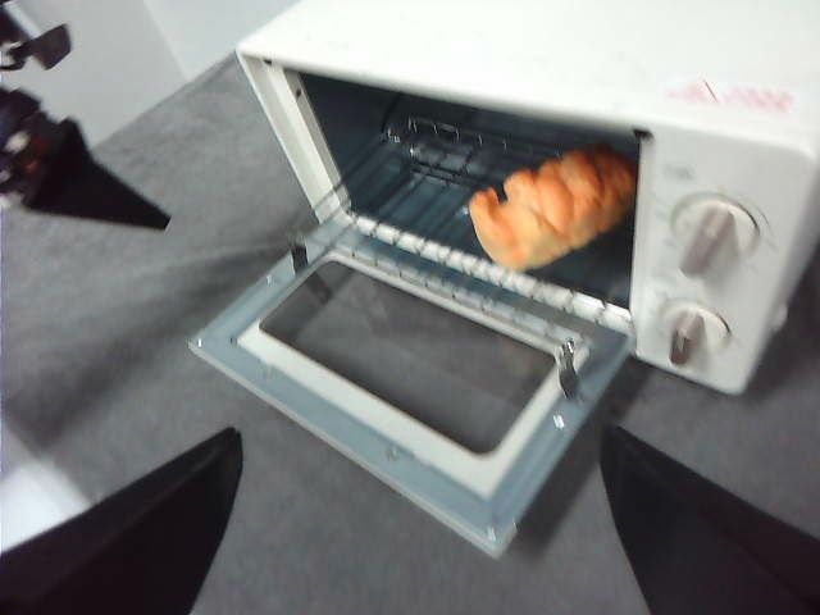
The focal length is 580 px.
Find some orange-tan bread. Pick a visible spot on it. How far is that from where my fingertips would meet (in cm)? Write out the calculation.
Where the fingertips would meet: pixel (425, 444), depth ≈ 12.3 cm
Orange-tan bread: pixel (579, 195), depth ≈ 35.2 cm
Ahead = object depth − fingertip depth = 35.2 − 12.3 = 22.9 cm
Right of the fingertips ≈ 9.6 cm
Down from the fingertips ≈ -9.7 cm
Straight-line distance = √(ahead² + right² + down²) = √(22.9² + 9.6² + (-9.7)²) = 26.7 cm
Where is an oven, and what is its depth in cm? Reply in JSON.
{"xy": [451, 368], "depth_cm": 44.3}
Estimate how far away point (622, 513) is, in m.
0.110
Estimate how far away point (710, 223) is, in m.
0.255
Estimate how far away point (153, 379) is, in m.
0.500
